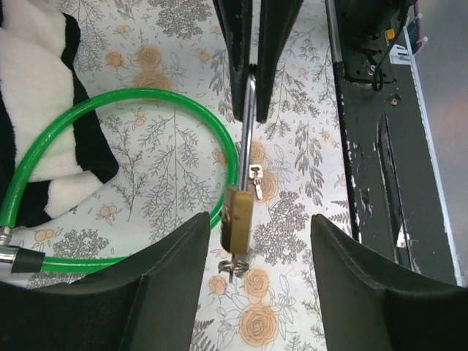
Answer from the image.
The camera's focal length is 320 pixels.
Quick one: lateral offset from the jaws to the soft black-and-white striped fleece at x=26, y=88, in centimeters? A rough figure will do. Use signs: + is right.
-22

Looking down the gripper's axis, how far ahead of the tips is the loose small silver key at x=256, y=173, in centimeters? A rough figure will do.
15

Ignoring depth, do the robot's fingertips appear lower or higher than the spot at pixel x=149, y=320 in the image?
higher

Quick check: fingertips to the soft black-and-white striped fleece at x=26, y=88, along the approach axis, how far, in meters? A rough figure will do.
0.16

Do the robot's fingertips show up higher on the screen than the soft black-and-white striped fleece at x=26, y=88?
no

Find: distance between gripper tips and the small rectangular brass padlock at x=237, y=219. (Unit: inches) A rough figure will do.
1

